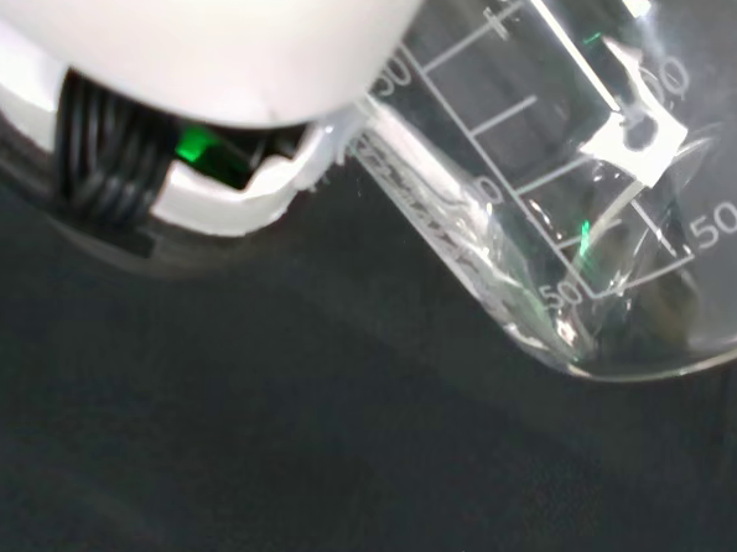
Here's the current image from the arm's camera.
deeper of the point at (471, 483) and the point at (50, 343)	The point at (471, 483).
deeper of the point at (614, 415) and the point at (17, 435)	The point at (614, 415).
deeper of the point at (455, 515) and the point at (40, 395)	The point at (455, 515).
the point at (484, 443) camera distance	23.9 cm.
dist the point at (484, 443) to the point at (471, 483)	1.3 cm.
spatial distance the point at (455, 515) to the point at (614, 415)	7.1 cm.
